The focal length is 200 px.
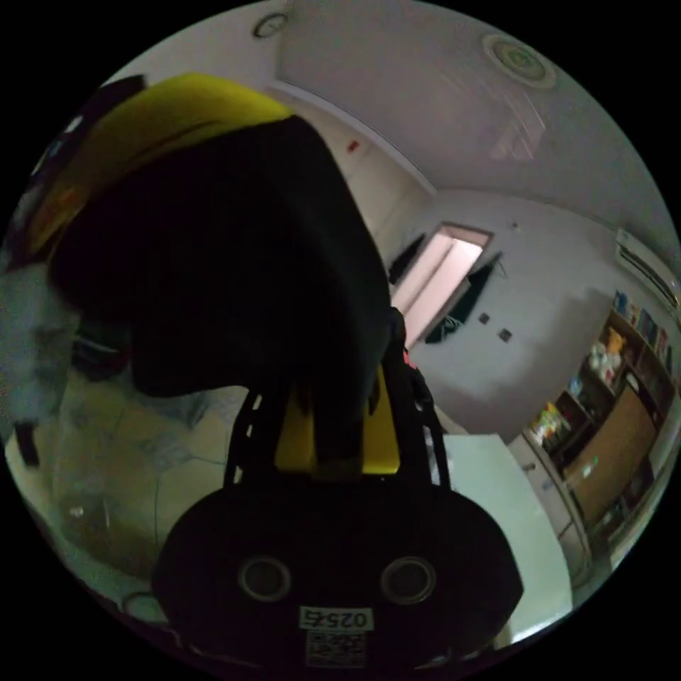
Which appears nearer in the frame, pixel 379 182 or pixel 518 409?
pixel 518 409

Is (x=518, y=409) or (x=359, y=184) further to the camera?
(x=359, y=184)

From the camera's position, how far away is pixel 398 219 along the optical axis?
2967 mm

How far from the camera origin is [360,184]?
8.267 ft

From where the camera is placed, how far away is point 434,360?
2186mm

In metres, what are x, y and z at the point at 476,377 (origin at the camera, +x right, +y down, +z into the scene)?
(1.329, 0.296, 1.714)

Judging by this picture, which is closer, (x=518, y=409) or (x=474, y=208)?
(x=518, y=409)

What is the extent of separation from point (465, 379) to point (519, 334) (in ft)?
2.325

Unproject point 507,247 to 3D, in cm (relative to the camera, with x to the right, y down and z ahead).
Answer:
(189.1, -114.3, 164.5)

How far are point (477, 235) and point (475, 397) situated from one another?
203.1cm

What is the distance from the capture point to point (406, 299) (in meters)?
3.081

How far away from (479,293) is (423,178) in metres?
2.523

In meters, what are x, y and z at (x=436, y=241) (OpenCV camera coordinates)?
(1.451, -1.639, 2.633)

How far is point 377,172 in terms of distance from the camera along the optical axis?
8.014 feet

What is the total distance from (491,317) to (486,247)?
941 mm

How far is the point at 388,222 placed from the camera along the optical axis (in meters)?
2.958

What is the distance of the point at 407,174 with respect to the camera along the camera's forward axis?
254.4cm

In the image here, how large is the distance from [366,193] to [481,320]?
8.409 feet

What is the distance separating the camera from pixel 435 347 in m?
2.211

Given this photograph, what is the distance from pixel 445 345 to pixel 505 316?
747 mm

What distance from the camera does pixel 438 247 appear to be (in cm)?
267.5
